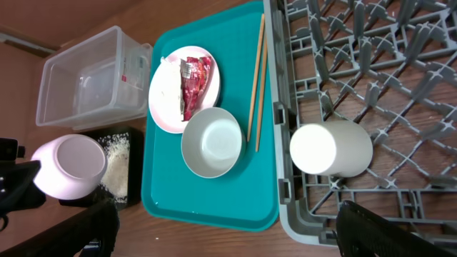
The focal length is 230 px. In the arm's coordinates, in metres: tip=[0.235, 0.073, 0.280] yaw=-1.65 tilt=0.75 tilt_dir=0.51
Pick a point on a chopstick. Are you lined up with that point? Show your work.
Chopstick: at (253, 101)
Where the gripper would land if lowered straight down: (315, 181)
Error right in the picture ≈ -0.097 m
Error up in the picture ≈ 0.137 m
Picture right, in the arm's axes = (cos(yaw), sin(yaw)) = (cos(-1.65), sin(-1.65)) = (-0.079, -0.997)
Picture up, in the arm's axes = (-sin(yaw), cos(yaw)) = (0.997, -0.079)
Move = error right · picture right + error up · picture up = -0.097 · (-0.079, -0.997) + 0.137 · (0.997, -0.079) = (0.144, 0.086) m
Goal = tip + move = (0.235, 0.073) + (0.144, 0.086) = (0.379, 0.159) m
Distance to move = √(0.144² + 0.086²) = 0.168 m
Lined up (within 0.02 m)? 0.168 ≥ 0.02, so no
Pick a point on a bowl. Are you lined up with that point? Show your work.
Bowl: at (213, 143)
Where the gripper would land if lowered straight down: (315, 181)
Error right in the picture ≈ -0.179 m
Error up in the picture ≈ 0.066 m
Picture right, in the arm's axes = (cos(yaw), sin(yaw)) = (cos(-1.65), sin(-1.65)) = (-0.079, -0.997)
Picture up, in the arm's axes = (-sin(yaw), cos(yaw)) = (0.997, -0.079)
Move = error right · picture right + error up · picture up = -0.179 · (-0.079, -0.997) + 0.066 · (0.997, -0.079) = (0.080, 0.173) m
Goal = tip + move = (0.235, 0.073) + (0.080, 0.173) = (0.315, 0.246) m
Distance to move = √(0.080² + 0.173²) = 0.191 m
Lined up (within 0.02 m)? 0.191 ≥ 0.02, so no
